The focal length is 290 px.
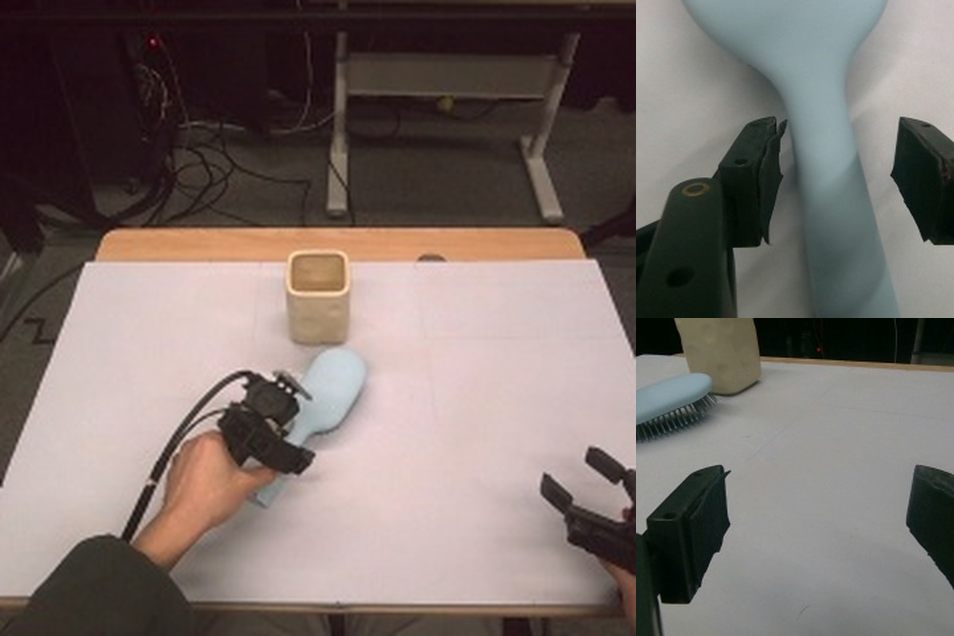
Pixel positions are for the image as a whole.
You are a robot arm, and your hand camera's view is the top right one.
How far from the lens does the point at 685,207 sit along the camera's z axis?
68mm

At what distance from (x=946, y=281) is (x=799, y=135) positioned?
0.093 metres

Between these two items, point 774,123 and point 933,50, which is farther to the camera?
point 933,50

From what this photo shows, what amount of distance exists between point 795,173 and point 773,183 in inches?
1.09

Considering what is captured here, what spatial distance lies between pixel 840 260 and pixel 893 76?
81 mm

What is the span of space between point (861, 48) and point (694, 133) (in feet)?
0.261

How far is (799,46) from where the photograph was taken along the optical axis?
0.302 feet

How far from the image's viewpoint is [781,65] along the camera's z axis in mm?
94

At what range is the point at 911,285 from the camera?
0.393 ft

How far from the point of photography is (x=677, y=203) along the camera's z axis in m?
0.070

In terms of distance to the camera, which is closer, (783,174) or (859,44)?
(859,44)

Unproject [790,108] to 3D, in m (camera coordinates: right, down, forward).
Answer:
(-0.001, -0.016, 0.091)

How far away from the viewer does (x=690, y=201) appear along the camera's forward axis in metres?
0.070

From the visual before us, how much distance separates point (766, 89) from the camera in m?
0.122

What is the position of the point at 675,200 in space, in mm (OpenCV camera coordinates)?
(-28, 10, 71)

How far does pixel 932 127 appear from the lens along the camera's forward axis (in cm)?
9.1

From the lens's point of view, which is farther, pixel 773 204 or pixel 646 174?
pixel 646 174

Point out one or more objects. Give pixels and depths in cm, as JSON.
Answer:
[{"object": "brush handle", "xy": [827, 173], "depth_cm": 9.3}]
